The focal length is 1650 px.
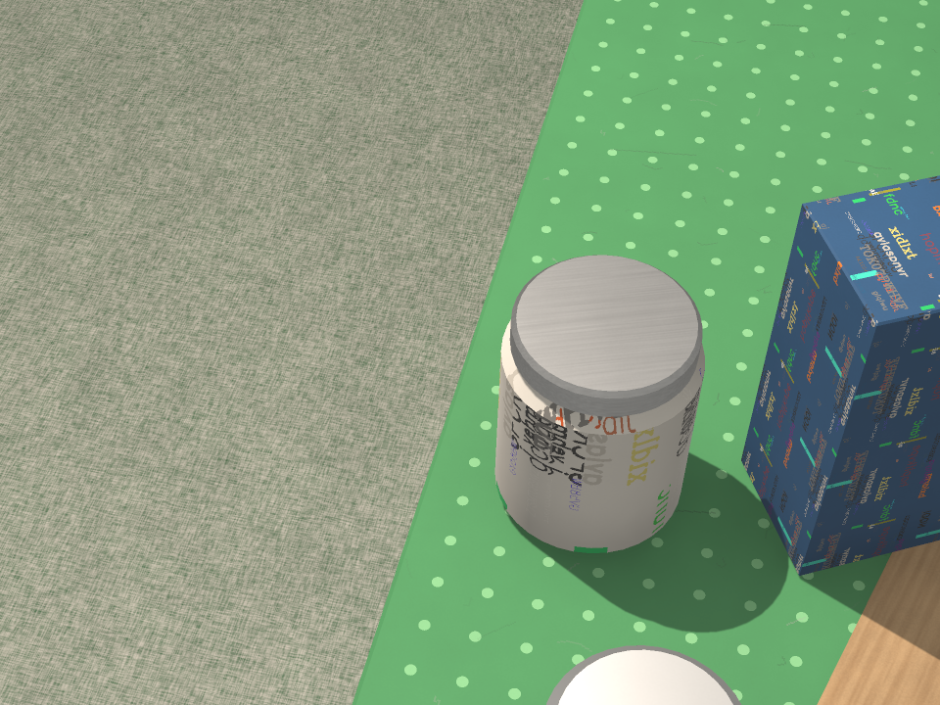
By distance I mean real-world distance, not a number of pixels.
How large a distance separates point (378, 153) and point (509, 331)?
1.497 m

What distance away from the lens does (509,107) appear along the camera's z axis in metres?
2.190

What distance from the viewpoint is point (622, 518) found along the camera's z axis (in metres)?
0.672

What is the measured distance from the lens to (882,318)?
0.570 meters

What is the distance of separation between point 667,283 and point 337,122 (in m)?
1.558

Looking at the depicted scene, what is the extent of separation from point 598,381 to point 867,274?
10.6 cm

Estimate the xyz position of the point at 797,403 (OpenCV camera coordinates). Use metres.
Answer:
(0.129, 0.020, 0.651)

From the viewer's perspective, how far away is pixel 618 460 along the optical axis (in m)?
0.640

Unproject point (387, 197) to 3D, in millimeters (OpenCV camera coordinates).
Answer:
(-104, -195, 2075)

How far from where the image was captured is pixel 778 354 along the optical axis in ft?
2.163

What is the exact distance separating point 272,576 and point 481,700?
3.551 ft

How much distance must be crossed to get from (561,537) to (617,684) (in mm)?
168

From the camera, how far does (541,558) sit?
0.693m

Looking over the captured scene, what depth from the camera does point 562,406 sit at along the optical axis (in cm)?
62.6

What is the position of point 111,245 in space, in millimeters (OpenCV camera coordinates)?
(-438, -131, 2012)

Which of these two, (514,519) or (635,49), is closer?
(514,519)

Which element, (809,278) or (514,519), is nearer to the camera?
(809,278)

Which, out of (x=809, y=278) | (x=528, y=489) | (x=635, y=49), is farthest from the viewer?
(x=635, y=49)

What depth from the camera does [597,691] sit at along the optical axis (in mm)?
516

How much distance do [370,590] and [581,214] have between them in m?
0.939

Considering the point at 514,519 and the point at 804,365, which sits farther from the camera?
the point at 514,519

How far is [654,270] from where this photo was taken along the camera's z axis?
65.6cm

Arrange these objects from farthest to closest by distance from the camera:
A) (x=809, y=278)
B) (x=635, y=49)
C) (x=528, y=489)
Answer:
(x=635, y=49), (x=528, y=489), (x=809, y=278)
